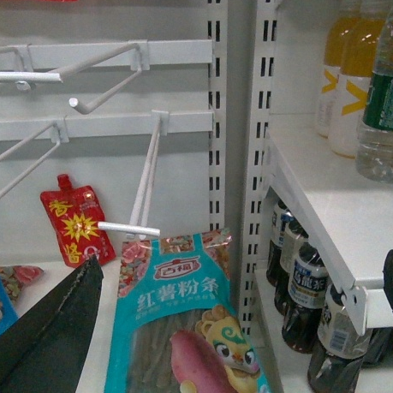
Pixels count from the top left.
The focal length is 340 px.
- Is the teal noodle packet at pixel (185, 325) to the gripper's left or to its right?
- Left
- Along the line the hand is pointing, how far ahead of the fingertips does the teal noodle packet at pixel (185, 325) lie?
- 224 millimetres
